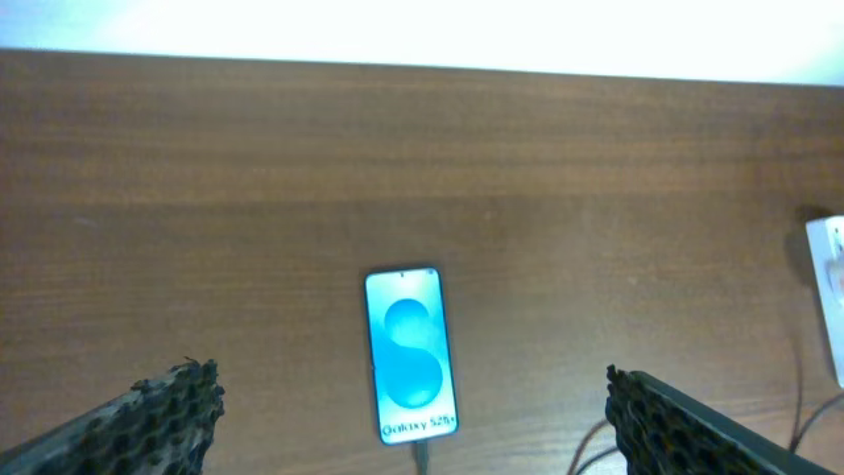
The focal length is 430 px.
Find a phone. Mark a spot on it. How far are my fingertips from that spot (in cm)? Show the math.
Where the fingertips would meet: pixel (418, 390), depth ≈ 9.5 cm
Phone: pixel (405, 309), depth ≈ 41.2 cm
Forward = object depth - fingertip depth = 41.2 - 9.5 = 31.7 cm
Right of the fingertips ≈ -1.6 cm
Down from the fingertips ≈ 3.4 cm
Straight-line distance = √(forward² + right² + down²) = √(31.7² + (-1.6)² + 3.4²) = 31.9 cm
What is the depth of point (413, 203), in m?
0.443
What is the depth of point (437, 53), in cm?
45.6
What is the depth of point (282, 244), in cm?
40.9
